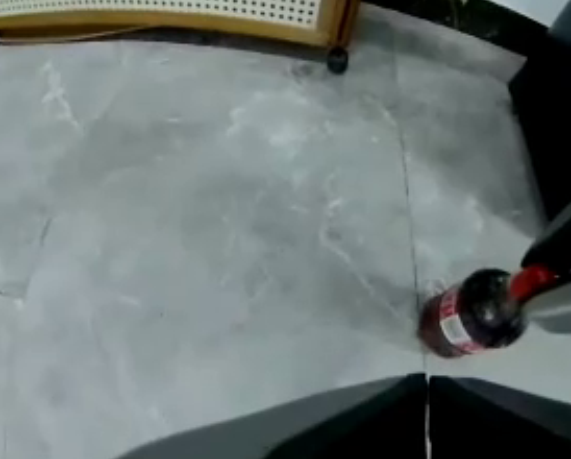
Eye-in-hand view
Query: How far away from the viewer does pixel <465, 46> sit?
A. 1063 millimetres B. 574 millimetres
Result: B.
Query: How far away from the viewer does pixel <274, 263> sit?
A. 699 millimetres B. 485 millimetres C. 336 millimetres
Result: C.
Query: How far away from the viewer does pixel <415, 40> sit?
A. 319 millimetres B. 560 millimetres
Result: B.
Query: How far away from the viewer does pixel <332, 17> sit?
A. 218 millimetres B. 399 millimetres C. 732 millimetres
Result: B.
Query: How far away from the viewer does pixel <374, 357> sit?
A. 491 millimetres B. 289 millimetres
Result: B.
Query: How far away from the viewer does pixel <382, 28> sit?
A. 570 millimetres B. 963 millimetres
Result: A.
